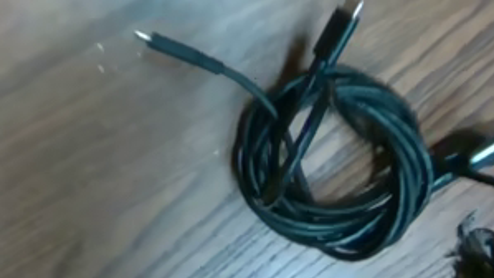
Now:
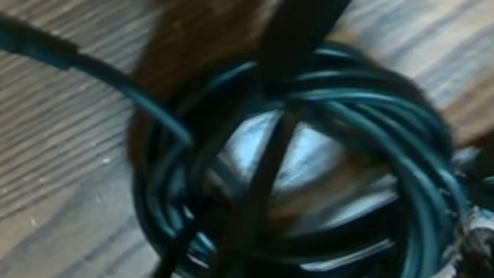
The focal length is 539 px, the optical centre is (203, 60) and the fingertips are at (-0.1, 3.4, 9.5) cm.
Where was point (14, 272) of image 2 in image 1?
[153, 234]
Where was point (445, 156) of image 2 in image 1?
[415, 131]
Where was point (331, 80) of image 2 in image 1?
[349, 82]
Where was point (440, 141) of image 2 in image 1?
[414, 123]
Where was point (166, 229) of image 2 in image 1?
[255, 186]
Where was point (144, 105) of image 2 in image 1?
[254, 93]
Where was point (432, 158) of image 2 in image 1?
[410, 132]
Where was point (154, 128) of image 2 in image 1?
[255, 114]
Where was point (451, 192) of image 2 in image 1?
[421, 153]
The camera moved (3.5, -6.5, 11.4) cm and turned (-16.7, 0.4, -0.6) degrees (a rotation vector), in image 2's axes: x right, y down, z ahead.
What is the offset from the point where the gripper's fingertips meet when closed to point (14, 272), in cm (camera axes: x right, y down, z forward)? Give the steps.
In image 1: (153, 234)
Lens distortion: small
Without the rotation = (153, 234) rotated by (16.7, -0.4, 0.6) degrees = (151, 71)
Shift in y = 71 − 272 = -201 px
Pixels from centre = 71 − 60 = 11 px
Depth = (focal length × move down − pixels from centre × move ahead) ÷ shift = (539 × (-6.5) − 11 × 11.4) ÷ (-201) = (-3503.5 − 125.4) ÷ (-201) = -3628.9 ÷ (-201) = 18.1 cm
Right of the camera = (x − centre x) × depth ÷ focal length = (14 − 203) × 18.1 ÷ 539 = -6.3 cm
Down from the camera = (y − centre y) × depth ÷ focal length = (272 − 60) × 18.1 ÷ 539 = 7.1 cm
Offset = (right, down, depth) − fingertips = (-6.3, 7.1, 18.1) − (-0.1, 3.4, 9.5) = (-6.2, 3.7, 8.6) cm
Would the fingertips close on that exact spot? no
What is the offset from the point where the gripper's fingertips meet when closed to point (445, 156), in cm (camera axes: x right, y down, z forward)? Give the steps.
In image 1: (415, 131)
Lens distortion: small
Without the rotation = (415, 131) rotated by (16.7, -0.4, 0.6) degrees = (412, -25)
Shift in y = -25 − 156 = -181 px
Pixels from centre = -25 − 60 = -85 px
Depth = (focal length × move down − pixels from centre × move ahead) ÷ shift = (539 × (-6.5) − (-85) × 11.4) ÷ (-181) = (-3503.5 − (-969)) ÷ (-181) = -2534.5 ÷ (-181) = 14.0 cm
Right of the camera = (x − centre x) × depth ÷ focal length = (445 − 203) × 14.0 ÷ 539 = 6.3 cm
Down from the camera = (y − centre y) × depth ÷ focal length = (156 − 60) × 14.0 ÷ 539 = 2.5 cm
Offset = (right, down, depth) − fingertips = (6.3, 2.5, 14.0) − (-0.1, 3.4, 9.5) = (6.4, -0.9, 4.5) cm
Would the fingertips close on that exact spot? no
